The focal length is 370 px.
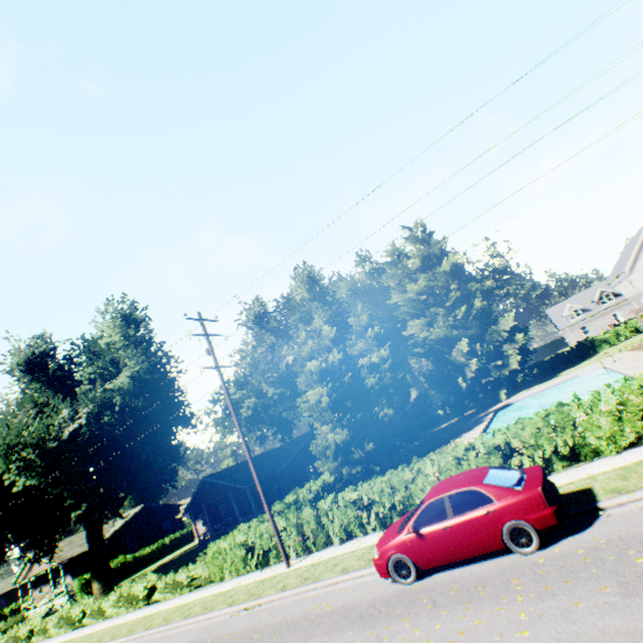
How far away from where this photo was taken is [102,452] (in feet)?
89.6

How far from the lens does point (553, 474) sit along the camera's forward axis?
1143 cm

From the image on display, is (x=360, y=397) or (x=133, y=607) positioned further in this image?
(x=360, y=397)

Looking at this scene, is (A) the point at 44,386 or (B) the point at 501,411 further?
(B) the point at 501,411

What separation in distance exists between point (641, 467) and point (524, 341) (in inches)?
1364

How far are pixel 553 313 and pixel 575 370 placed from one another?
112ft

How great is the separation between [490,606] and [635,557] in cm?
259

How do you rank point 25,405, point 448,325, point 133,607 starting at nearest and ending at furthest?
point 133,607
point 25,405
point 448,325

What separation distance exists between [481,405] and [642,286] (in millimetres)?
28232

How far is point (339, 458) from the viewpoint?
93.9 ft

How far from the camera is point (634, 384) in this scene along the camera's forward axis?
34.8 feet

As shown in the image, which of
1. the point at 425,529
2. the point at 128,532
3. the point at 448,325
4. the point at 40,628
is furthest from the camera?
the point at 128,532

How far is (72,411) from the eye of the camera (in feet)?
92.7

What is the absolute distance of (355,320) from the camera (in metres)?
43.0

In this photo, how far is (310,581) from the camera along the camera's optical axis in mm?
12253

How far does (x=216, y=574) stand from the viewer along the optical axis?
1881 cm

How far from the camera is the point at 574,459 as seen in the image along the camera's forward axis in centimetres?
1200

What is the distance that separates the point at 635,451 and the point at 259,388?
44868 millimetres

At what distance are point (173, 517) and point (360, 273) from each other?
50242 millimetres

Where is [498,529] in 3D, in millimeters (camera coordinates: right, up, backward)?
(3922, -4583, -8151)

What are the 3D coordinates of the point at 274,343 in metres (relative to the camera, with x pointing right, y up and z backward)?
(-6.59, -3.22, -53.76)

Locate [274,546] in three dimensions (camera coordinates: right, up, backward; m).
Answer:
(-2.02, -9.93, -16.57)
